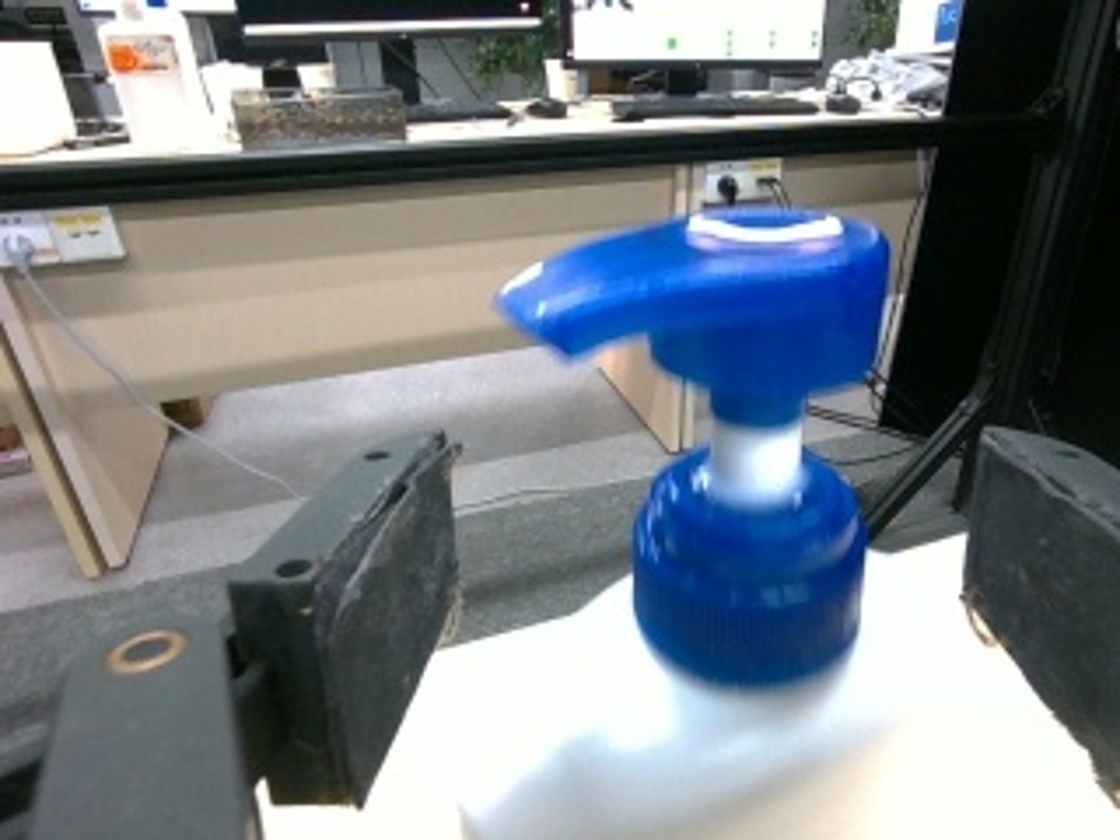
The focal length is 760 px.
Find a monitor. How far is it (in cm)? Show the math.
Pixel: (673, 36)
Edge pixels: (565, 47), (820, 47)
Size in the image = 820 - 565 = 255 px
Actual size ≈ 59.1 cm
Depth = focal length · actual size / size in the image = 760 · 59.1 / 255 = 176.1 cm
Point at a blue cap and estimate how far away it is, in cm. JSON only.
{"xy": [778, 572], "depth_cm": 10.7}
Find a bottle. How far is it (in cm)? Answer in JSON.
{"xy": [141, 40], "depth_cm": 109.9}
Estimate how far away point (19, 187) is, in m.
0.73
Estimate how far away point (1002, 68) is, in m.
1.17
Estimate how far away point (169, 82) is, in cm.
113.8
